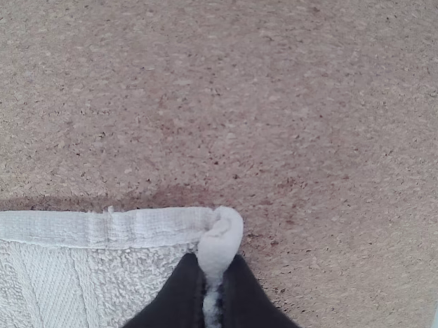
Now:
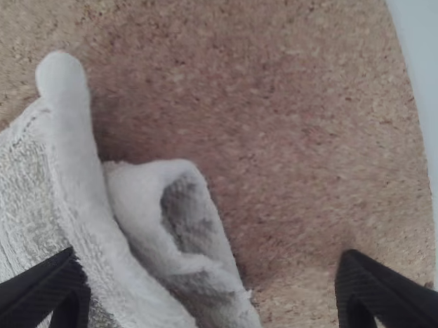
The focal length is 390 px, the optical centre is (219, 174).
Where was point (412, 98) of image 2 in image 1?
out of view
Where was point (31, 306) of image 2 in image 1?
on the gripper
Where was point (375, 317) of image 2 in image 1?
on the gripper
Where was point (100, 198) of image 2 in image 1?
out of view
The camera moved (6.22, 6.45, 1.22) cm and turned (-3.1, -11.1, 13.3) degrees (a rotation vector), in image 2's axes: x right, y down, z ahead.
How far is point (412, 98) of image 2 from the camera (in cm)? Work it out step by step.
Same point in image 1: out of view, so can't triangulate
Estimated depth ≈ 8.8 cm
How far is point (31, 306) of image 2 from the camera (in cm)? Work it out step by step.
Same point in image 1: it moves with the camera, so can't triangulate
Estimated depth ≈ 6.2 cm
